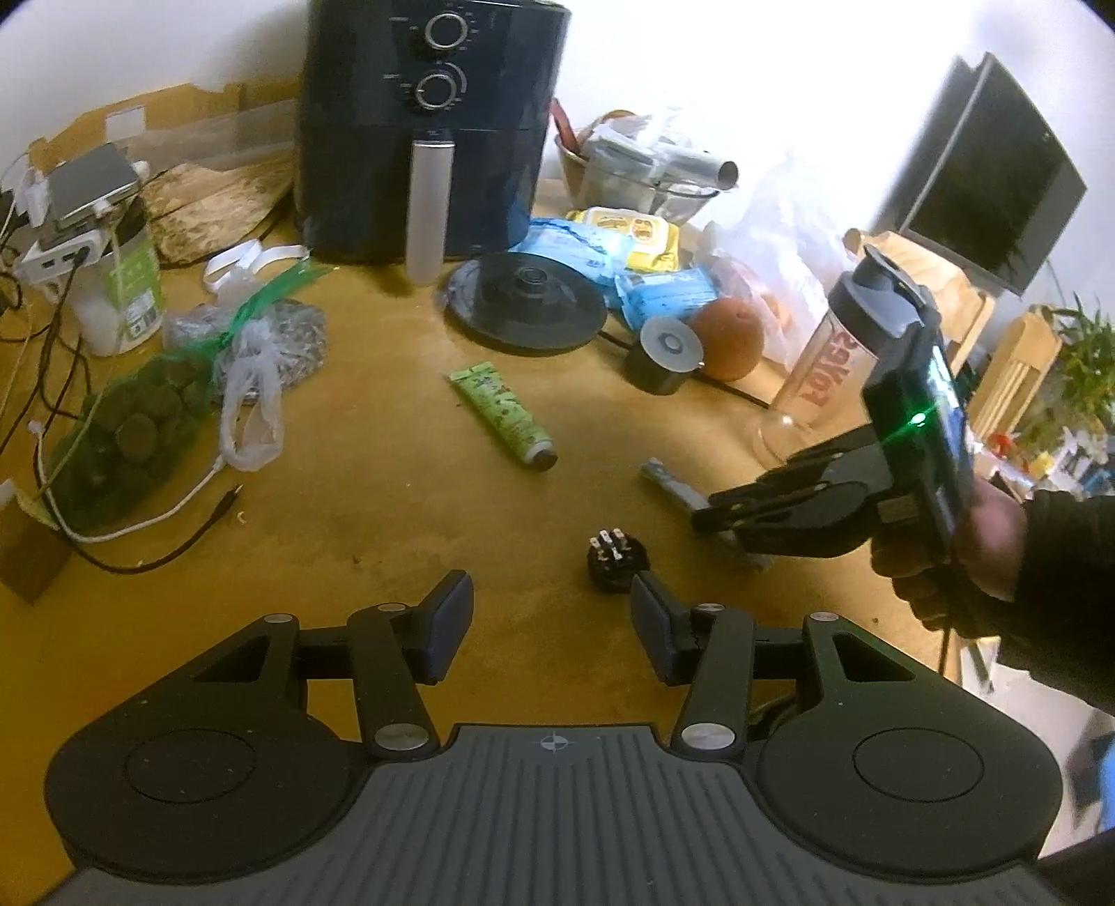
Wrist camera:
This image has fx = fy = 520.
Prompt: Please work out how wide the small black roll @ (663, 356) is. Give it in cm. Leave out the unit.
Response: 4.7

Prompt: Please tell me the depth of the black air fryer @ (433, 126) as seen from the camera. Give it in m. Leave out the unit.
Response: 0.333

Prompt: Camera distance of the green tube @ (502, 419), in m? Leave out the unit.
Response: 0.336

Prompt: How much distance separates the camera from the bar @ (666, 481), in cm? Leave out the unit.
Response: 33.1

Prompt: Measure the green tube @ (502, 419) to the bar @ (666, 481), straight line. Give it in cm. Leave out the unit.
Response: 11.3

